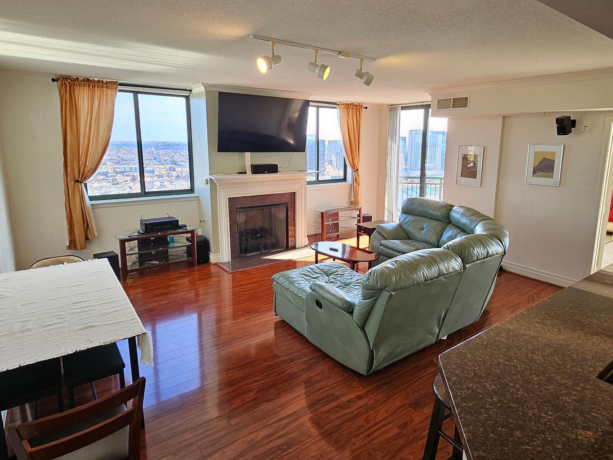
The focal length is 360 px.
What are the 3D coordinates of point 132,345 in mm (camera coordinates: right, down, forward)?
(-1011, 665, 2196)

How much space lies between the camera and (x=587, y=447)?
2.85 ft

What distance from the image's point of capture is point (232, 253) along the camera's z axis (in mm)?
5626

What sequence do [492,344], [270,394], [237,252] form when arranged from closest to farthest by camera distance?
1. [492,344]
2. [270,394]
3. [237,252]

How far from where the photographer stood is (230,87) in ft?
16.8

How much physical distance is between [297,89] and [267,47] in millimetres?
2574

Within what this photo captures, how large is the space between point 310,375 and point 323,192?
14.7 feet

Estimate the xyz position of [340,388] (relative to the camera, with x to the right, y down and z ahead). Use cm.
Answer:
(26, 115, 268)

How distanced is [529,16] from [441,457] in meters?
2.61

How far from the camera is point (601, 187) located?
389cm

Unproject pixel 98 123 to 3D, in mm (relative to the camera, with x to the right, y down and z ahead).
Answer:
(-2648, -1368, 4660)

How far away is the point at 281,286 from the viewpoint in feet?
11.6

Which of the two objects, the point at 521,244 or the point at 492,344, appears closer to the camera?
the point at 492,344

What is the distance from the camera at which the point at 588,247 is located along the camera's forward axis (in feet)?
13.5

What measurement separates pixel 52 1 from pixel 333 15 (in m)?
1.61

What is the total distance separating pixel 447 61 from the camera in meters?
3.16

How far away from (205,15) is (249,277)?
339 centimetres

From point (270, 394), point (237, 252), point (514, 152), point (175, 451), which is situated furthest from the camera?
point (237, 252)

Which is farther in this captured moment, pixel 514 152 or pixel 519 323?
pixel 514 152

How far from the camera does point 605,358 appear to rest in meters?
1.22

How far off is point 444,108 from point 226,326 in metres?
4.07

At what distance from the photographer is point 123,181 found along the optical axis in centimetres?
518

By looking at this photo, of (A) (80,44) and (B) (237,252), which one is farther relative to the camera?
(B) (237,252)
